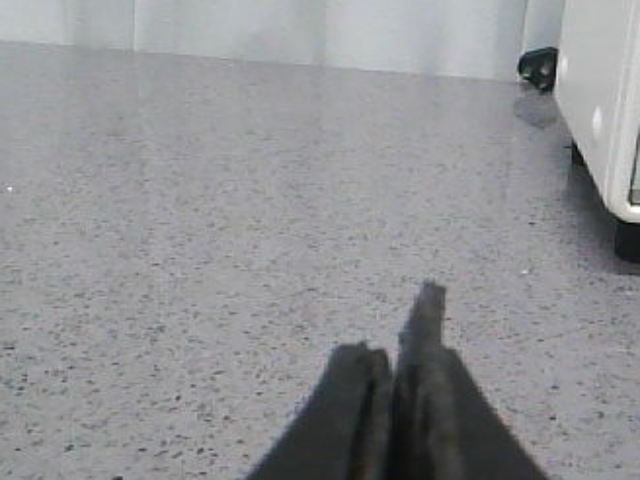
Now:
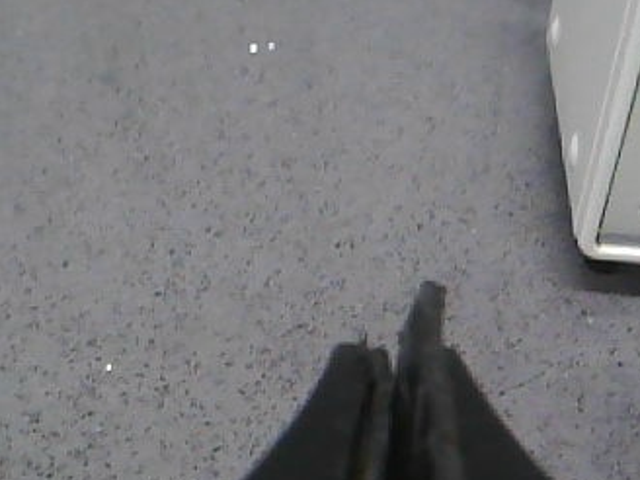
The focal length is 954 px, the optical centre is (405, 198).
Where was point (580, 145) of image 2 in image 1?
[603, 113]
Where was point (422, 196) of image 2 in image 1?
[435, 211]
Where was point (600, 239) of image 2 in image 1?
[632, 197]
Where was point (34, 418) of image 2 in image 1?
[0, 346]
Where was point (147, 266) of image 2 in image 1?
[140, 246]
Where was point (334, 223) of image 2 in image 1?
[343, 224]
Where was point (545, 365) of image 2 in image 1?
[583, 322]
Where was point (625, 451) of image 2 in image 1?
out of view
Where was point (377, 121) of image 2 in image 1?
[385, 165]
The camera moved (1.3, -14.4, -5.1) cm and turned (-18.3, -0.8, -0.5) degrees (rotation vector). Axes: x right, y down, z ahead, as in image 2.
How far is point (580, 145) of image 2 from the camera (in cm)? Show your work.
Same point in image 1: (603, 113)
Lens distortion: small
With the camera's turn undone = (603, 113) rotated by (18.3, 0.8, 0.5) degrees = (637, -213)
Shift in y = -213 − 145 = -358 px
Pixels from centre = -213 − 198 = -411 px
Depth = (focal length × move down − pixels from centre × move ahead) / shift = (954 × (-14.4) − (-411) × (-5.1)) / (-358) = (-13737.6 − 2096.1) / (-358) = -15833.7 / (-358) = 44.2 cm
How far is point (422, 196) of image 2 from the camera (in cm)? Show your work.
Same point in image 1: (435, 211)
Lens distortion: small
With the camera's turn undone = (435, 211) rotated by (18.3, 0.8, 0.5) degrees = (452, -103)
Shift in y = -103 − 196 = -299 px
Pixels from centre = -103 − 198 = -301 px
Depth = (focal length × move down − pixels from centre × move ahead) / shift = (954 × (-14.4) − (-301) × (-5.1)) / (-299) = (-13737.6 − 1535.1) / (-299) = -15272.7 / (-299) = 51.1 cm
